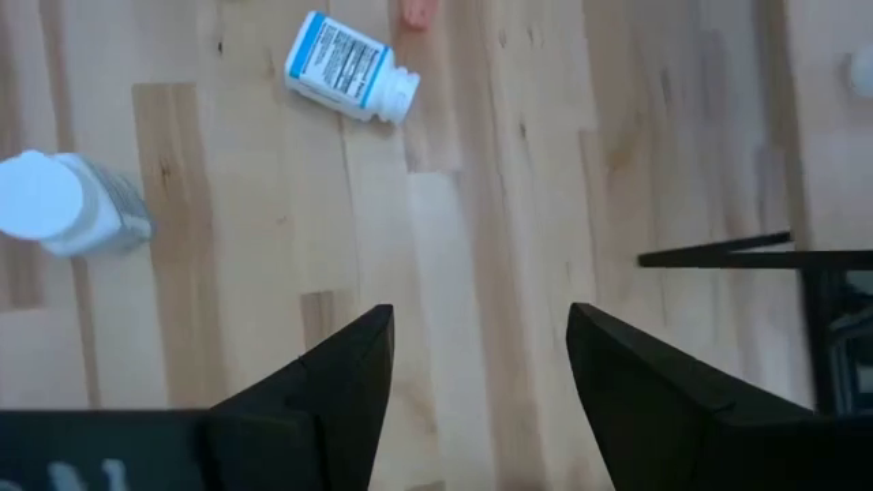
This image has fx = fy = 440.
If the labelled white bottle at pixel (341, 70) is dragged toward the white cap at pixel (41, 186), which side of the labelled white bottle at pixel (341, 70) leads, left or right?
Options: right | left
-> left
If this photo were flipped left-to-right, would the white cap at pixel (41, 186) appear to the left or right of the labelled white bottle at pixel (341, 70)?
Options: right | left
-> right
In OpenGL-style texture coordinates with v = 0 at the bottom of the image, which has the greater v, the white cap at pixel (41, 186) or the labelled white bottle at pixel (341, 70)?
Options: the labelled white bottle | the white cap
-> the labelled white bottle
